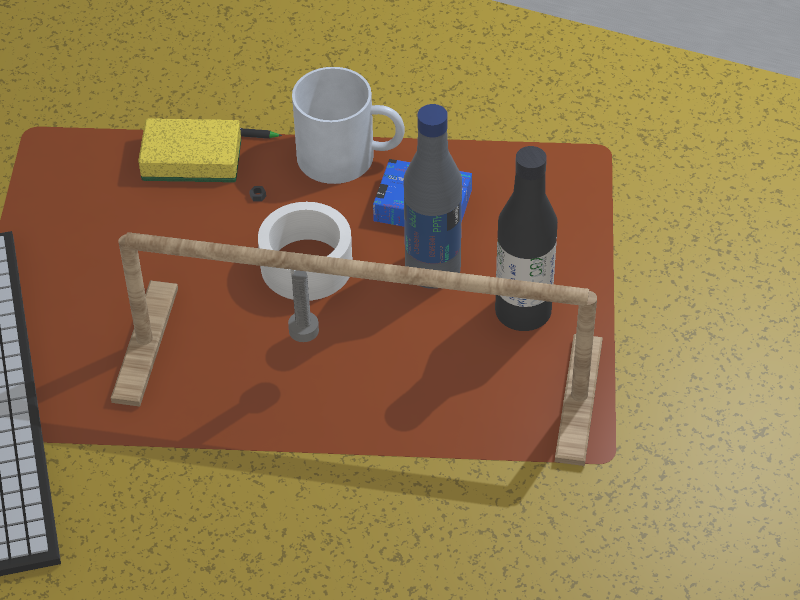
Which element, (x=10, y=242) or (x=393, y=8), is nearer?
(x=10, y=242)

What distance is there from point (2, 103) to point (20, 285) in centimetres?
28.8

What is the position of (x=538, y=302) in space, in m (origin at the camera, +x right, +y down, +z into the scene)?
(0.143, 0.003, 2.065)

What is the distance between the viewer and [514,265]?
2.02 m

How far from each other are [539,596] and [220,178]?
0.64 metres

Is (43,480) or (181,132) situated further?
(181,132)

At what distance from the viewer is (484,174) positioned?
2.24 meters

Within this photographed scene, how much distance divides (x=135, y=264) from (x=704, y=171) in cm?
66.7

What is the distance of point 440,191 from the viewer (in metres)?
2.03

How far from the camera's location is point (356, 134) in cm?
219.1

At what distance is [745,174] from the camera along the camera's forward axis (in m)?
2.24

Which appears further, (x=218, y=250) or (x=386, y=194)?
(x=386, y=194)

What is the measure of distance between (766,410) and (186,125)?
72.4 cm

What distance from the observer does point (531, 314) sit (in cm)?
207.7

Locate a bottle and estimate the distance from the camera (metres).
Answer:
(433,198), 2.029 metres

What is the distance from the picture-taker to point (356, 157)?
2.22 metres

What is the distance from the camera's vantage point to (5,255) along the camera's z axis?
215.3cm

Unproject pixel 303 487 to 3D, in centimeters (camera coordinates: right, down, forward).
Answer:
(-9.5, 18.5, 197.3)
